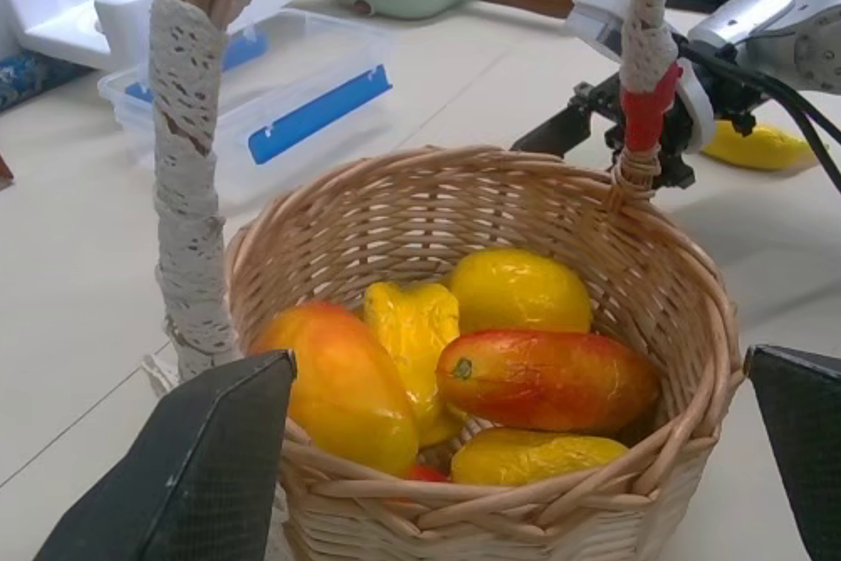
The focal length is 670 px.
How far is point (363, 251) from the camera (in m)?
0.324
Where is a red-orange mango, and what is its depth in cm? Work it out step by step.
Pixel: (548, 378)
Opposite edges: (545, 430), (551, 331)
Size in the image = sqrt((551 - 545)^2 + (430 - 331)^2) = 99 px
True size ≈ 3.9 cm
Distance from the camera = focal length * true size / size in the image = 670 * 3.9 / 99 = 26.4 cm
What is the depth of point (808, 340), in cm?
37.3
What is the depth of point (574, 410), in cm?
25.6
